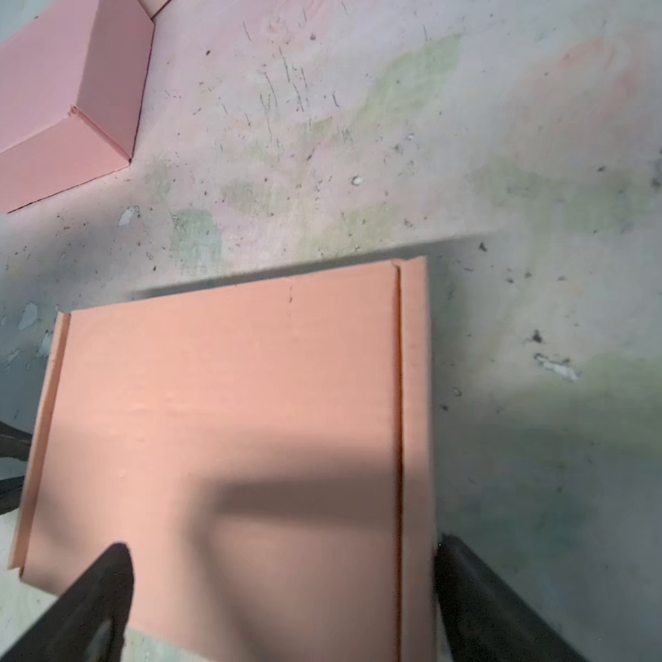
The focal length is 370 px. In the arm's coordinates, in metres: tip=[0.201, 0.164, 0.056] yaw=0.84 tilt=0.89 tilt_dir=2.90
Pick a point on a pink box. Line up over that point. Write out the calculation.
Pink box: at (46, 132)
Where the gripper would land: (281, 557)
Gap right in the image ≈ -0.154 m
Gap up in the image ≈ 0.199 m
Image right, in the arm's axes = (cos(yaw), sin(yaw)) = (cos(0.84), sin(0.84)) = (0.667, 0.745)
Image up, in the arm's axes = (-sin(yaw), cos(yaw)) = (-0.745, 0.667)
Move = gap right × image right + gap up × image up = -0.154 × (0.667, 0.745) + 0.199 × (-0.745, 0.667) = (-0.251, 0.018) m
Target = tip + move = (0.201, 0.164) + (-0.251, 0.018) = (-0.050, 0.182) m
Distance to move = √((-0.251)² + 0.018²) = 0.252 m
Lined up before moving (within 0.02 m)? 0.252 ≥ 0.02, so no
